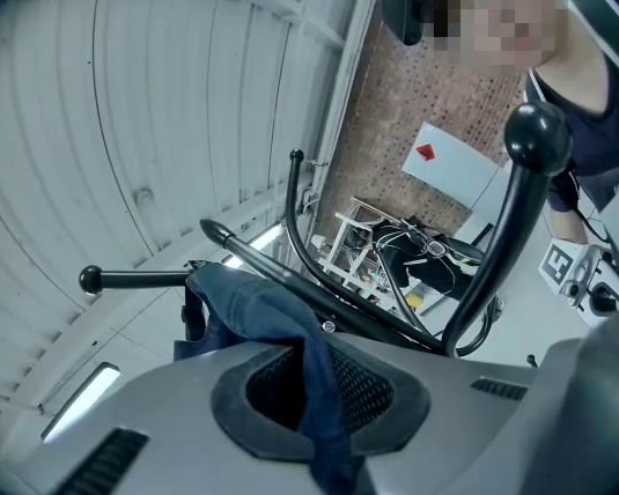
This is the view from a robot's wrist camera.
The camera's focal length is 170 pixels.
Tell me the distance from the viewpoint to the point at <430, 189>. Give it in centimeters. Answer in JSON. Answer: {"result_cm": 193.1}
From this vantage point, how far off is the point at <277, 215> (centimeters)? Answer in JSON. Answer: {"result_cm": 262.0}
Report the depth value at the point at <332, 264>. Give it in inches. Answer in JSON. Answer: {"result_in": 110.4}
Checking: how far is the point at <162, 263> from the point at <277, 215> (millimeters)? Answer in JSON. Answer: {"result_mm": 1740}
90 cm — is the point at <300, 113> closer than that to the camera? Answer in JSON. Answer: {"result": false}
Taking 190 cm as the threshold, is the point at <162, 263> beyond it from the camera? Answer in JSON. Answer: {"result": false}
